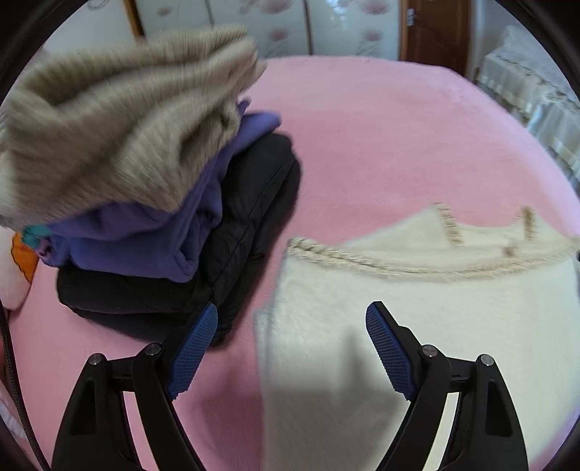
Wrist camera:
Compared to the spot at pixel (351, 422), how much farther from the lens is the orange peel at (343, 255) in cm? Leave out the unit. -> Not in view
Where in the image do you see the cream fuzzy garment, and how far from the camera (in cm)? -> (428, 312), 17.8 centimetres
